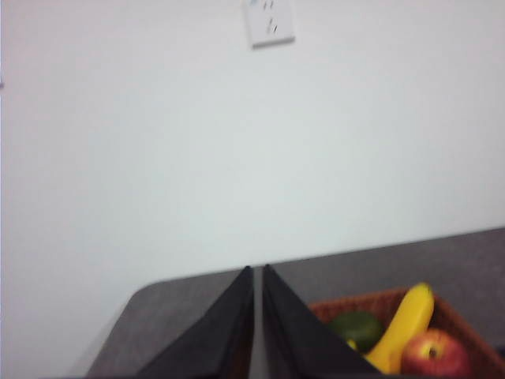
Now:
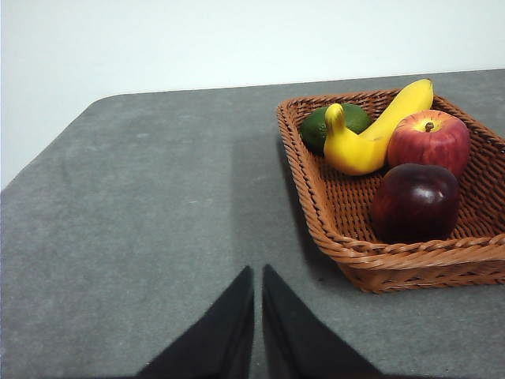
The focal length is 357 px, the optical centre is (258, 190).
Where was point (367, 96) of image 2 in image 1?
[376, 299]
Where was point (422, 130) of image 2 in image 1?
[427, 357]
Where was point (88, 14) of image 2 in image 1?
[134, 222]
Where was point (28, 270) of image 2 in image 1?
out of view
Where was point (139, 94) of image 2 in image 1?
[173, 280]
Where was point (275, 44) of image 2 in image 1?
[289, 228]
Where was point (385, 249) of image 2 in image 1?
out of view
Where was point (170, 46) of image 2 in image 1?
[201, 239]
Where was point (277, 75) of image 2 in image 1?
[293, 252]
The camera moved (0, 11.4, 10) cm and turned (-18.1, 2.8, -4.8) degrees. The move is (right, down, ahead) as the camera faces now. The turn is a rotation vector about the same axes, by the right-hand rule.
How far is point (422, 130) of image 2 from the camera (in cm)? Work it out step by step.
Same point in image 1: (427, 357)
Lens distortion: small
With the camera's turn undone = (427, 357) rotated by (18.1, -2.8, 4.8) degrees = (383, 243)
Disparity in y = 243 - 130 = 113 px
Pixels from centre = 243 - 190 = 53 px
Depth = (focal length · move down - pixels from centre · move ahead) / disparity = (357 · 11.4 - 53 · 10) / 113 = (4069.8 - 530) / 113 = 3539.8 / 113 = 31.3 cm
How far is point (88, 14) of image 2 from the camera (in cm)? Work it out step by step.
Same point in image 1: (134, 222)
Lens distortion: small
With the camera's turn undone = (134, 222) rotated by (18.1, -2.8, 4.8) degrees = (113, 95)
Disparity in y = 95 - 14 = 81 px
Pixels from centre = 95 - 190 = -95 px
Depth = (focal length · move down - pixels from centre · move ahead) / disparity = (357 · 11.4 - (-95) · 10) / 81 = (4069.8 - (-950)) / 81 = 5019.8 / 81 = 62.0 cm
